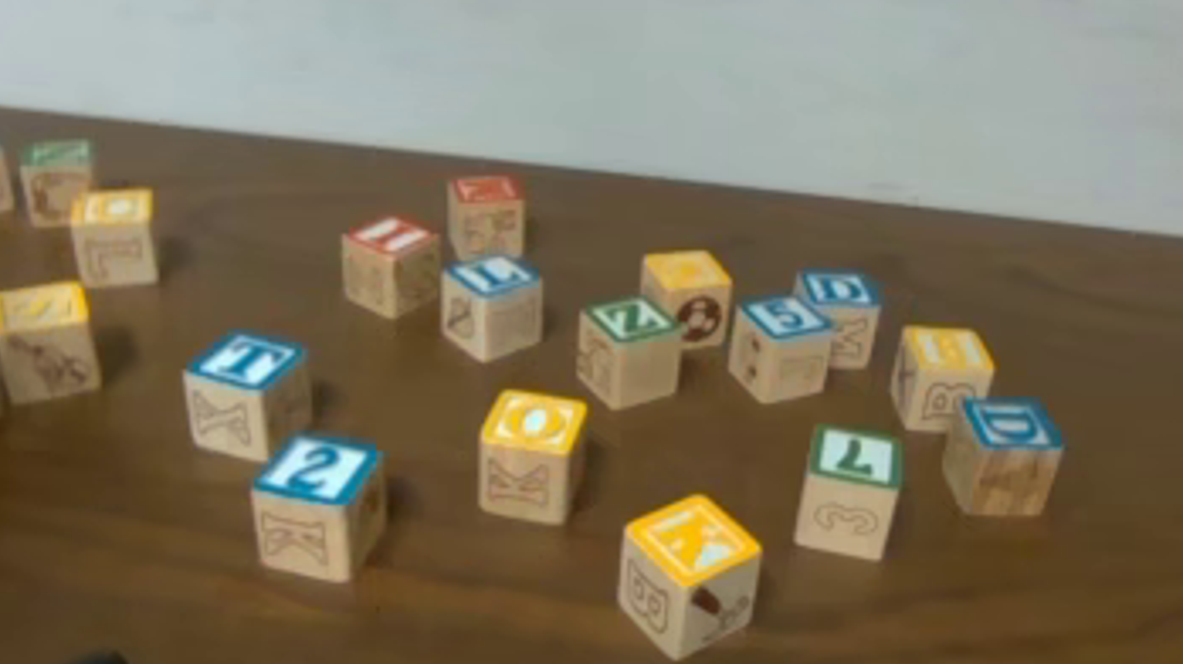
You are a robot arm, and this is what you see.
Suppose the wooden cube at (689, 557) is to be moved into the block at (320, 486)'s column of the photo. Is the needed shift toward the left? yes
Which is nearer to bumping into the top border of the picture: the big red-framed cube at (388, 252) or the block at (320, 486)? the big red-framed cube
Would lifting the big red-framed cube at (388, 252) straight up in the picture leave it on the right side of the image? no
Which half of the picture would contain the block at (320, 486), right or left, after a flip that keeps the top and bottom edges where they are? right
Imagine looking back at the camera from the far side of the scene. Would the wooden cube at (689, 557) be on your right or left compared to the big red-framed cube at (388, 252)? left
